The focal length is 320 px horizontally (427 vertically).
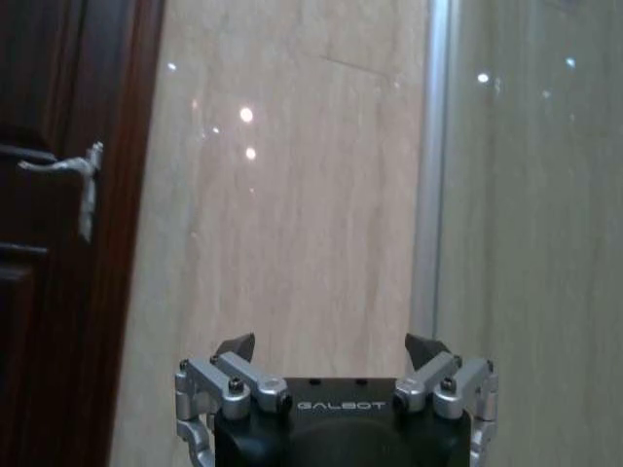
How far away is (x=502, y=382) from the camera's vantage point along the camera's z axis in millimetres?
646

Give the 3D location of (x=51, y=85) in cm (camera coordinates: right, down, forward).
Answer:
(-51.5, -22.1, 60.7)

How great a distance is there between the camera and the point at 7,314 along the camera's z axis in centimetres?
57.0

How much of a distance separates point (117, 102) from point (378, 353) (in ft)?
1.865

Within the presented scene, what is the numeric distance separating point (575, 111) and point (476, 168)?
0.293 m

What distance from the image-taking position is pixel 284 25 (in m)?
0.603

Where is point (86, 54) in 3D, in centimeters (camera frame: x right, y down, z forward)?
(-45.8, -27.2, 62.2)

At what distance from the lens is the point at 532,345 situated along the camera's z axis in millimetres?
663

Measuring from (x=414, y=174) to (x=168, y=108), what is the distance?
472mm

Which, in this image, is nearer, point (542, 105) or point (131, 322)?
point (131, 322)

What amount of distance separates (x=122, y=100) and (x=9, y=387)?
0.443m

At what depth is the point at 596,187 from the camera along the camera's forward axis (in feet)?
2.373

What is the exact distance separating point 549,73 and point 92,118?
3.243 feet

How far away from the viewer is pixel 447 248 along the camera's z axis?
61.3 centimetres

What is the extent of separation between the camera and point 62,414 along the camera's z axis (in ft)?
1.890

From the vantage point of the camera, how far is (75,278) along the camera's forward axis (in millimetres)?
593

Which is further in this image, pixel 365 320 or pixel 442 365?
pixel 365 320

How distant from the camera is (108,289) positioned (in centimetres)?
49.9

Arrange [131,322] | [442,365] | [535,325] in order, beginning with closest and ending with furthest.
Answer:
[442,365] < [131,322] < [535,325]

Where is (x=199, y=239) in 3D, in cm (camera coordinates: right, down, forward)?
(-20.3, 0.4, 54.7)

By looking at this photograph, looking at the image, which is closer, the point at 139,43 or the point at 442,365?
the point at 442,365

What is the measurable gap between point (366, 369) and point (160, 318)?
1.223 ft

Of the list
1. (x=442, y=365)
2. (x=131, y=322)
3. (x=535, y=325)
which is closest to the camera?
(x=442, y=365)
